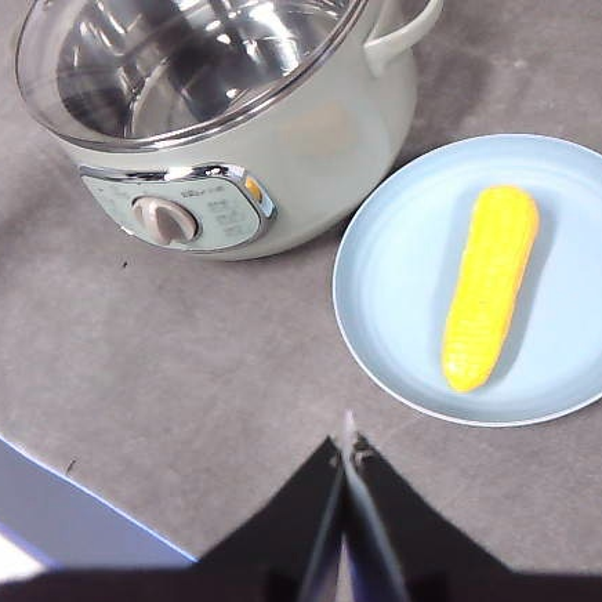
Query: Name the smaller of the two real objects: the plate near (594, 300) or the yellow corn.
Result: the yellow corn
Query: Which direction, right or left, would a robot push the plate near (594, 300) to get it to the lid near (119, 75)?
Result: left
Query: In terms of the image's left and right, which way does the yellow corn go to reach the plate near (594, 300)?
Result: right
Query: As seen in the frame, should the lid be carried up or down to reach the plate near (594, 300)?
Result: down
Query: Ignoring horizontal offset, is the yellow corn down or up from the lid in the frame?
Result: down
